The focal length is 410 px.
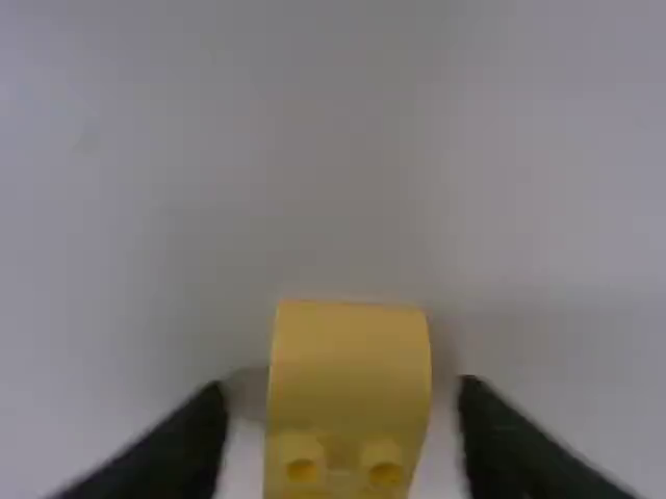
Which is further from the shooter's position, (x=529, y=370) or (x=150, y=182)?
(x=529, y=370)

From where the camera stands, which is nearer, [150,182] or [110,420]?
[150,182]

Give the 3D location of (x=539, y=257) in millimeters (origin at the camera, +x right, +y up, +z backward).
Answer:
(44, -1, -90)

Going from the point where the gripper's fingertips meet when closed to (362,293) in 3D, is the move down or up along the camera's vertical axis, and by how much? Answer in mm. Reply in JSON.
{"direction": "up", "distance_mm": 25}

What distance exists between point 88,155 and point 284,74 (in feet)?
0.131

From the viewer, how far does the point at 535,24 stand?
70 mm

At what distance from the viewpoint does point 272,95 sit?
0.239 feet

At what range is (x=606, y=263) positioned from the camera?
0.299 feet

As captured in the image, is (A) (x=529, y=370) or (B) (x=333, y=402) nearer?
(B) (x=333, y=402)

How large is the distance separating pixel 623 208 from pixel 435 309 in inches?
1.78

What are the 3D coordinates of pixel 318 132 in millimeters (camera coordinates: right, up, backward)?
(-4, 23, -76)

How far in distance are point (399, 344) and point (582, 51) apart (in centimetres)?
6.4

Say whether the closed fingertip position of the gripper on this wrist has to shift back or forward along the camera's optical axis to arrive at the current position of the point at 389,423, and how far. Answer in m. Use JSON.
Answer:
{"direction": "back", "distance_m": 0.018}

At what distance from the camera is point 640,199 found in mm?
85

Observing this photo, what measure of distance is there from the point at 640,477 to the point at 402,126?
13.2 centimetres

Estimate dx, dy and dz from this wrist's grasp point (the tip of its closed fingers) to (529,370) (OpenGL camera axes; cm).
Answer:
(4.8, 0.4, -0.9)

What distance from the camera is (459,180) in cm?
8.1

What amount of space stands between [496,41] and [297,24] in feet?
0.115

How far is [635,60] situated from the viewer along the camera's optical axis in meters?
0.073

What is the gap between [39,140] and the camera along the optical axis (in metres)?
0.074

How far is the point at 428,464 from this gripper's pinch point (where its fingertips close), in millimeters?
42

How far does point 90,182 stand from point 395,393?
0.235 feet

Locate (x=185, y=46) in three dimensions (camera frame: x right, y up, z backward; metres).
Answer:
(-0.027, 0.035, -0.069)

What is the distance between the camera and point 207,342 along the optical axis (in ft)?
0.312

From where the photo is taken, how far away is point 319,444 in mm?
78
